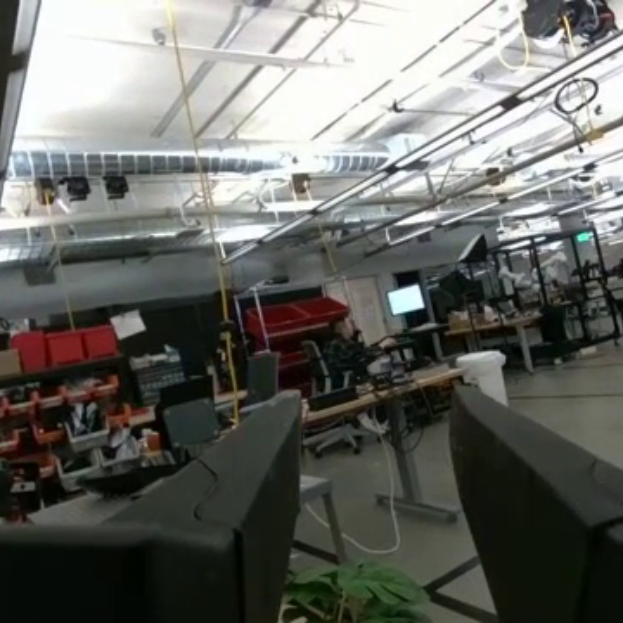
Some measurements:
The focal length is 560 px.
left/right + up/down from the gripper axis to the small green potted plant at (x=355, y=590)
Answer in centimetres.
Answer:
right: 1.6, then down: 23.4
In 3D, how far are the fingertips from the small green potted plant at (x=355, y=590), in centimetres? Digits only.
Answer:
29.3
